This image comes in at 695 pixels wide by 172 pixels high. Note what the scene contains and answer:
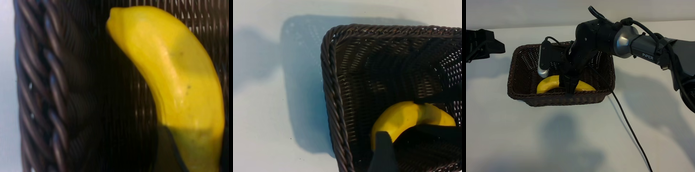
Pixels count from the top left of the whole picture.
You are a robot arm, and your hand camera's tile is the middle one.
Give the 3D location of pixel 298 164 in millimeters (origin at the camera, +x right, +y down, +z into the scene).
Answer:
(-50, 81, 182)

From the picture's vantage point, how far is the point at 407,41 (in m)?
0.181

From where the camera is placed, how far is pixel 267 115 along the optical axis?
17.4 centimetres

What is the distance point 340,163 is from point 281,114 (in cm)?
7.7

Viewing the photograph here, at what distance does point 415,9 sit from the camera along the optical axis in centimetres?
27.7

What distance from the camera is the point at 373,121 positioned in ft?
0.686

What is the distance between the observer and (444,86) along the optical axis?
25.1 centimetres

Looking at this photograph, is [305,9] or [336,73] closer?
[336,73]

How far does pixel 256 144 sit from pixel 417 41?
18.0 cm

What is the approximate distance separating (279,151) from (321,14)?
0.150 m

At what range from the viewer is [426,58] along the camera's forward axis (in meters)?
0.223

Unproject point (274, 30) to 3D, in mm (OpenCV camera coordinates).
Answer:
(-75, -50, 185)

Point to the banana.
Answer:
(401, 118)

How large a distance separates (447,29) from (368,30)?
0.089 m

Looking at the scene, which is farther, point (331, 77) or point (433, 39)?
point (433, 39)

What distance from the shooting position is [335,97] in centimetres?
14.3

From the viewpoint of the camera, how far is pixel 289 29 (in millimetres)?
192

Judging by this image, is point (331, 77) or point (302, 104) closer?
point (331, 77)
